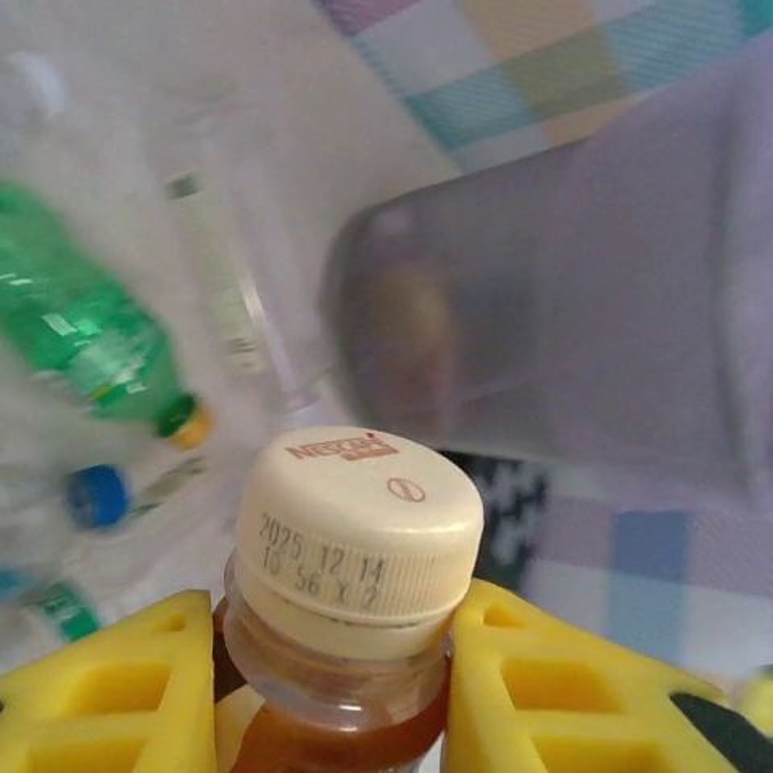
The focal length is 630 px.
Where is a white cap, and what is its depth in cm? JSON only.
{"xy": [358, 530], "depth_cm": 7.0}
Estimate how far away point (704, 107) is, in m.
0.318
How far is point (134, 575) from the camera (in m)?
0.370
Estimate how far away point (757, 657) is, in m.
0.663
